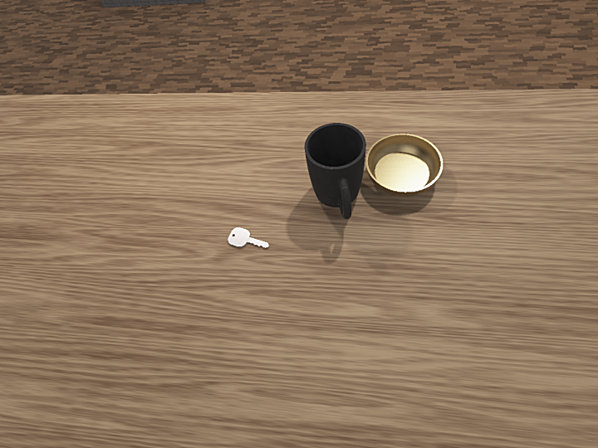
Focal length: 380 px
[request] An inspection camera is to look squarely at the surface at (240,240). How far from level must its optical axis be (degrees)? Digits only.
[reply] 89
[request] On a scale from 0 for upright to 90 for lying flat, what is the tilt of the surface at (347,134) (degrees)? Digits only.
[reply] 1
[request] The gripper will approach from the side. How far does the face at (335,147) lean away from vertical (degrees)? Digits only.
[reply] 3
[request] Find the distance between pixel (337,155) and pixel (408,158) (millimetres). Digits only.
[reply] 100
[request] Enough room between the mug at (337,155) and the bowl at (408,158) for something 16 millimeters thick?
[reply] no
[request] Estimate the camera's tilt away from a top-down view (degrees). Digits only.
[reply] 31
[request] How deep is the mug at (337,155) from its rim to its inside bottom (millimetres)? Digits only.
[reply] 84
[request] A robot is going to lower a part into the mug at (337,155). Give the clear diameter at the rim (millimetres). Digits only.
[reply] 63
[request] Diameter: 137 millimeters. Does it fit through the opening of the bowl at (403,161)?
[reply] no
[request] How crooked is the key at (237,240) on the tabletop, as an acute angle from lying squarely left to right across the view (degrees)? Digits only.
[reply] 21
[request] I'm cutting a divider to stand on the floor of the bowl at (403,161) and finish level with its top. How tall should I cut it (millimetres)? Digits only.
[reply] 22
